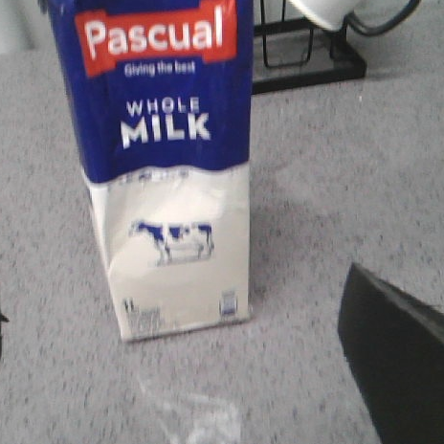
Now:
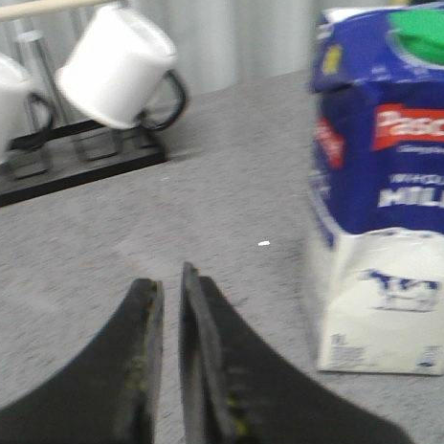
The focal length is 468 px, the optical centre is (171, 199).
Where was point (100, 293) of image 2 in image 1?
[291, 214]
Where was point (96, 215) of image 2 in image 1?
[279, 129]
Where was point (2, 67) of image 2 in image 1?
out of view
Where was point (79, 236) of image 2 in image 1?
[262, 149]
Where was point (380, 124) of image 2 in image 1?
moved
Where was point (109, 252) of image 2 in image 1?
[298, 171]
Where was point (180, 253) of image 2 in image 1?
[388, 184]
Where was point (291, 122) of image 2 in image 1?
out of view
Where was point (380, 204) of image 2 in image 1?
moved
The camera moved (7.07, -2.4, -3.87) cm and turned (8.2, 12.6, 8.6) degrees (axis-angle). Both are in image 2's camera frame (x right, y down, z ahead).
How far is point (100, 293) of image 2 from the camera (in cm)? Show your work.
In image 1: (291, 214)
Lens distortion: small
Without the rotation = (291, 214) rotated by (-8.2, -12.6, -8.6) degrees = (192, 270)
Disparity in x = 192 − 100 = 92 px
Pixels from centre = 192 − 171 = 21 px
Depth = (focal length × move right − pixels from centre × move ahead) / disparity = (468 × 7.07 − 21 × (-3.87)) / 92 = (3308.76 − (-81.27)) / 92 = 3390.03 / 92 = 36.8 cm
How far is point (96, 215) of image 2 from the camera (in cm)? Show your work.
In image 1: (279, 129)
Lens distortion: small
Without the rotation = (279, 129) rotated by (-8.2, -12.6, -8.6) degrees = (168, 190)
Disparity in x = 168 − 96 = 72 px
Pixels from centre = 168 − 171 = -3 px
Depth = (focal length × move right − pixels from centre × move ahead) / disparity = (468 × 7.07 − (-3) × (-3.87)) / 72 = (3308.76 − 11.61) / 72 = 3297.15 / 72 = 45.8 cm
